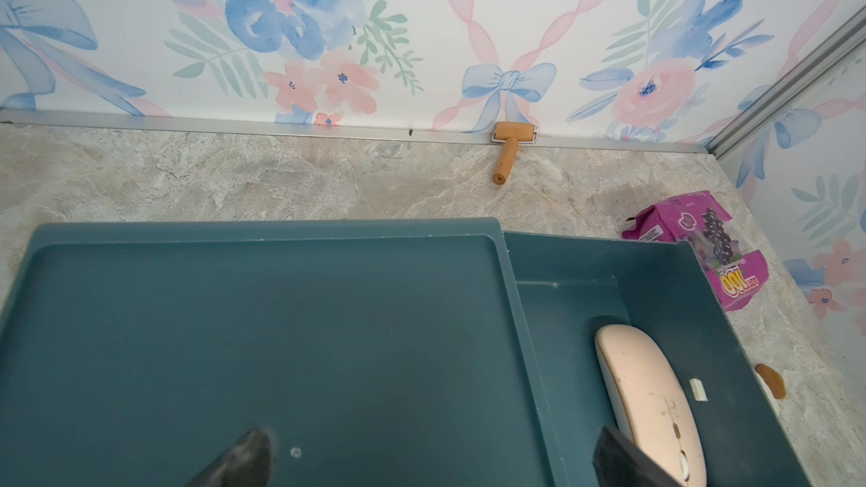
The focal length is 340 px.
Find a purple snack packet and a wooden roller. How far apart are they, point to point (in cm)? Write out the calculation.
Purple snack packet: at (688, 217), depth ≈ 45.9 cm
Wooden roller: at (510, 131), depth ≈ 53.9 cm
Difference across the image ≈ 26.1 cm
Depth difference = 53.9 - 45.9 = 8.0 cm
Distance = √(difference across the image² + depth difference²) = √(26.1² + 8.0²) = 27.3 cm
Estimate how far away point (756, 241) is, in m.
0.57
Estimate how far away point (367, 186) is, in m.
0.45
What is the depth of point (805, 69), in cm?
56.0
